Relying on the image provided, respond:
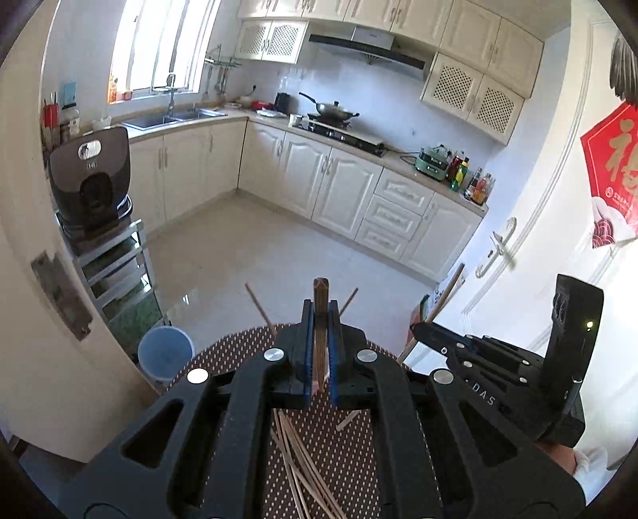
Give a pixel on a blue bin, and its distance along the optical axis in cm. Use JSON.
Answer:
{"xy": [166, 351], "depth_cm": 81.3}

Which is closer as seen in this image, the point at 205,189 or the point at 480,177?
the point at 480,177

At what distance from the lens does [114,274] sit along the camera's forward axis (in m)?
0.648

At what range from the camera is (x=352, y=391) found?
6.8 centimetres

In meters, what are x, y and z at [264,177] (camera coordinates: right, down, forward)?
(-0.491, -0.589, 2.056)

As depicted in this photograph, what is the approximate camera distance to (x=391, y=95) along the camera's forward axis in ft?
5.745

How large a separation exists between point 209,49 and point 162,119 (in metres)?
0.867

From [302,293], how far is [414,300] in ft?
2.773

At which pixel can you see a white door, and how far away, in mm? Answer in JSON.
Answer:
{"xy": [514, 256], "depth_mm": 573}

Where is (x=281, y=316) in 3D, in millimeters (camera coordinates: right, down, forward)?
(-223, 396, 1324)

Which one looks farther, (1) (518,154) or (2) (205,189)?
(2) (205,189)

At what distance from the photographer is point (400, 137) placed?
1.918 metres

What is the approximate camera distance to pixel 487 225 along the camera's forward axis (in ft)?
4.323

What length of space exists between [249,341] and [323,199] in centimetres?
159.0

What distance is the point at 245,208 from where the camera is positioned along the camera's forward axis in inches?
81.43

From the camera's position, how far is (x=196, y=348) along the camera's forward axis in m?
1.009

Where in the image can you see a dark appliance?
(93,179)

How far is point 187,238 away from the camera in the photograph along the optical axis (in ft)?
5.164

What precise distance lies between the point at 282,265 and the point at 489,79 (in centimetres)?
206.6

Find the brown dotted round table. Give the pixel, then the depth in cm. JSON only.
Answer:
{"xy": [223, 353], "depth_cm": 41.2}

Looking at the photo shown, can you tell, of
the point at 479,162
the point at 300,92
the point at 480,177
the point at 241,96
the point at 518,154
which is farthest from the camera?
the point at 241,96
